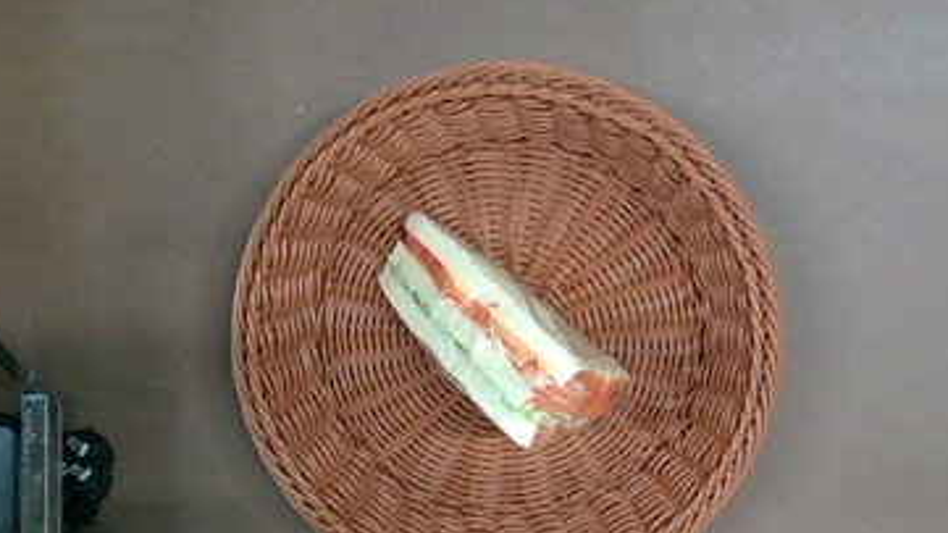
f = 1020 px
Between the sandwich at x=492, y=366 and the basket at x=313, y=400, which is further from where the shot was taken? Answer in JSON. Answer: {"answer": "basket"}
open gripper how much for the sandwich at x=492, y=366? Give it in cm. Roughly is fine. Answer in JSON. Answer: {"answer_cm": 6}
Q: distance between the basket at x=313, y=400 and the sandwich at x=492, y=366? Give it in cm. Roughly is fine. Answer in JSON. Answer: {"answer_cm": 15}
